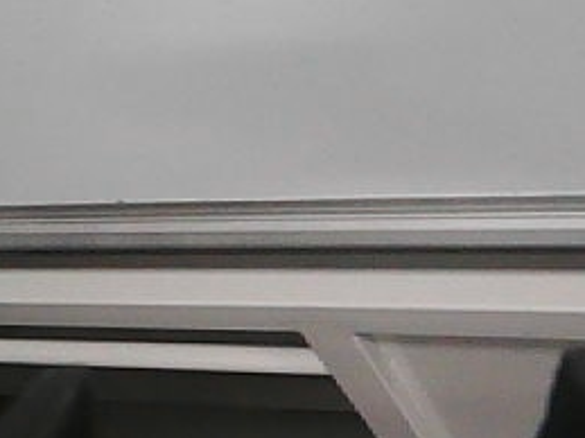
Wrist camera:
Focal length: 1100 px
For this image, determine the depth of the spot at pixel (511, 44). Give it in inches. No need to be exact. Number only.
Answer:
10
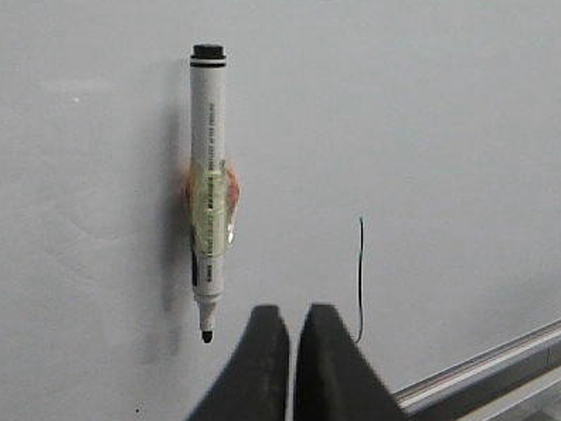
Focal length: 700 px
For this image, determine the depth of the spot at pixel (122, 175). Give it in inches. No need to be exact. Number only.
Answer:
12
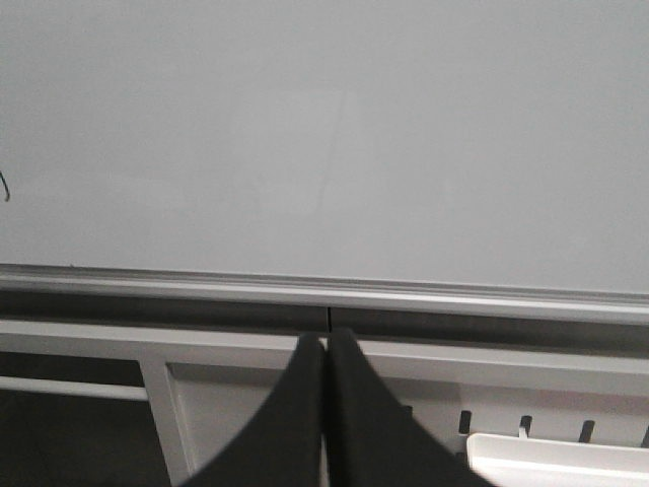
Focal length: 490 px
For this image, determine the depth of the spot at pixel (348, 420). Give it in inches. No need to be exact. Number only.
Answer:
3
